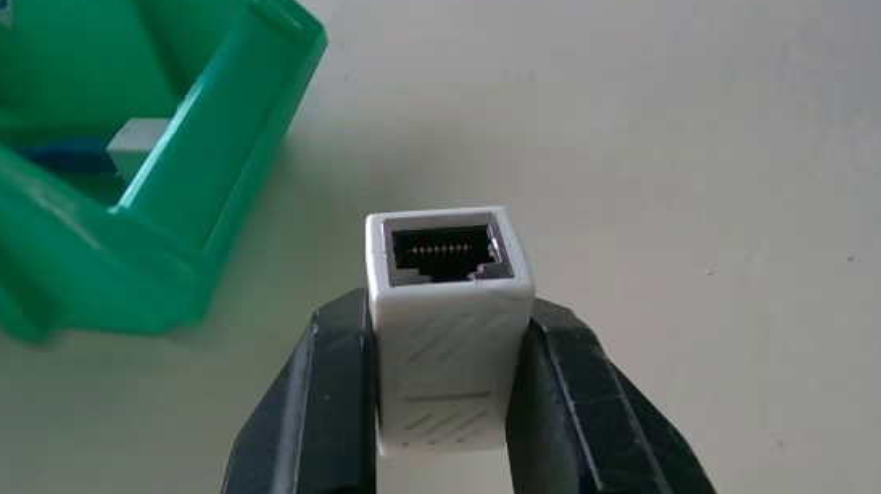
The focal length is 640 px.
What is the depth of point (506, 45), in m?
0.247
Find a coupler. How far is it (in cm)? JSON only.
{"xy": [450, 324], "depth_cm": 8.0}
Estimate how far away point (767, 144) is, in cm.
19.0
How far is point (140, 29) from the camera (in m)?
0.208
